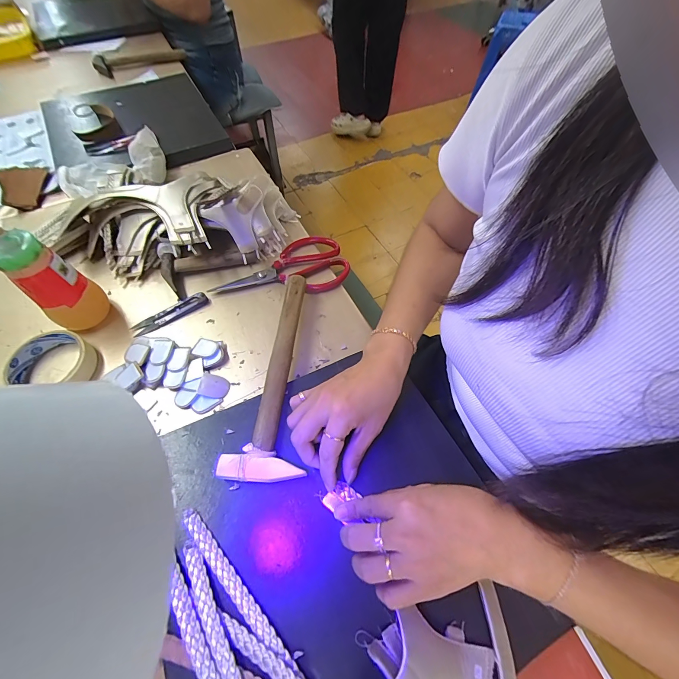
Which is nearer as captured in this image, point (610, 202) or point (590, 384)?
point (610, 202)

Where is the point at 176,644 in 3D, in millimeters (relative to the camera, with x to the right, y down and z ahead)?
(-127, 238, 256)

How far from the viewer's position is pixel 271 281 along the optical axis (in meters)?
0.471

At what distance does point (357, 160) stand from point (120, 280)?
164.4cm

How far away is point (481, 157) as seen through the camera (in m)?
0.257

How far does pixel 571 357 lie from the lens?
0.643 ft

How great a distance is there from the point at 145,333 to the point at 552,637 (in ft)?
1.692

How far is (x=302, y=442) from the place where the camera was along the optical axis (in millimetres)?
300

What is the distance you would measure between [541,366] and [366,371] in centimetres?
15.6

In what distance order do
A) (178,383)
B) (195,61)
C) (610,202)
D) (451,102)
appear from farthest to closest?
(451,102)
(195,61)
(178,383)
(610,202)

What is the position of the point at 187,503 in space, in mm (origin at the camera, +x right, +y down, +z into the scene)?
(-143, 153, 308)

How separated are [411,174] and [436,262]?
154.5 centimetres

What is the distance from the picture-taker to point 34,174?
1.948 feet

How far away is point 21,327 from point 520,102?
0.590 meters

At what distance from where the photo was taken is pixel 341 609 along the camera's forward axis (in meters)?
0.276

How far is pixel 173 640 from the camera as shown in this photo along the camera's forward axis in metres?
0.258

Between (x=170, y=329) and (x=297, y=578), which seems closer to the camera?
(x=297, y=578)

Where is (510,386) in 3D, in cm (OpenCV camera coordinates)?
(12.1, 3.3, 23.3)

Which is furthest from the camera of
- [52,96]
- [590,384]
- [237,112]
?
[237,112]

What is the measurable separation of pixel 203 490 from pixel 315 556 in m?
0.120

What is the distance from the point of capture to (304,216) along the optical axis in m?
1.577

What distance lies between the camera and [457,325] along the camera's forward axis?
0.265 metres

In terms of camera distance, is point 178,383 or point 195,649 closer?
point 195,649
